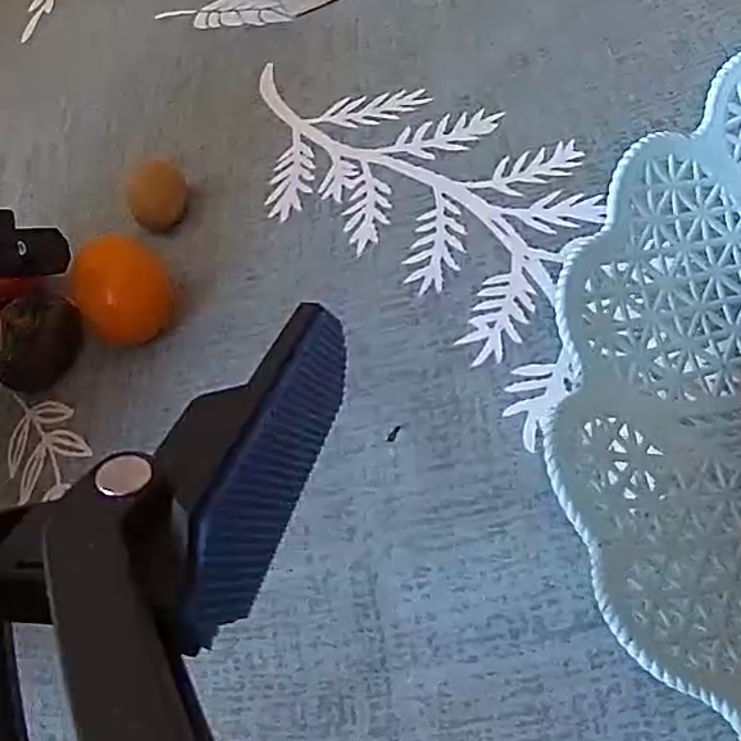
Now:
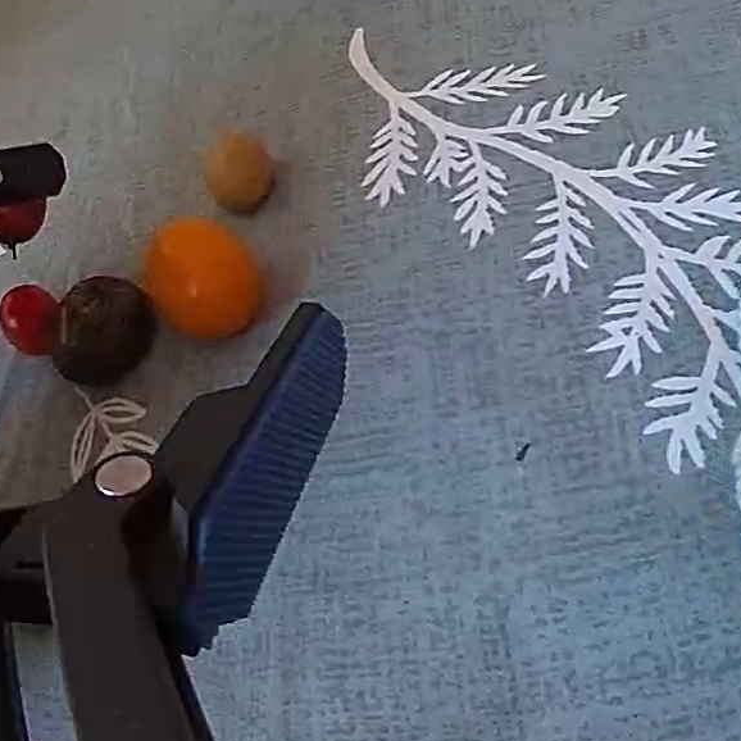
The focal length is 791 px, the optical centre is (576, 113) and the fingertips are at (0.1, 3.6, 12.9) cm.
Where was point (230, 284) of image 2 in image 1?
[147, 296]
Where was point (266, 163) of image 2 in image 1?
[181, 187]
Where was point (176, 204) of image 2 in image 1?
[102, 227]
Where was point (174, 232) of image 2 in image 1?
[100, 251]
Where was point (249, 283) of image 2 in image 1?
[163, 295]
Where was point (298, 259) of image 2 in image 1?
[206, 272]
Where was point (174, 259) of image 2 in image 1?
[99, 275]
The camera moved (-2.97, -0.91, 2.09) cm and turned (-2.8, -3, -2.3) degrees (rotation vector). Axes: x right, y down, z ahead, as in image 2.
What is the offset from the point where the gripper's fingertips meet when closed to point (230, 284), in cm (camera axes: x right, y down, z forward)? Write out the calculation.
Match in image 1: (147, 296)
Lens distortion: too large to triangulate
Depth by eye ≈ 22.1 cm
Right of the camera ≈ -10.5 cm
Down from the camera ≈ 5.2 cm
Offset = (right, down, depth) - fingertips = (-10.5, 5.2, 22.1) - (0.1, 3.6, 12.9) = (-10.6, 1.6, 9.2) cm
Between the fingers? no
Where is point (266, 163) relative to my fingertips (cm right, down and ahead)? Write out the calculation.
Match in image 1: (181, 187)
Lens distortion: too large to triangulate
Depth by eye ≈ 27.4 cm
Right of the camera ≈ -11.4 cm
Down from the camera ≈ 1.8 cm
Offset = (right, down, depth) - fingertips = (-11.4, 1.8, 27.4) - (0.1, 3.6, 12.9) = (-11.5, -1.8, 14.5) cm
Between the fingers? no
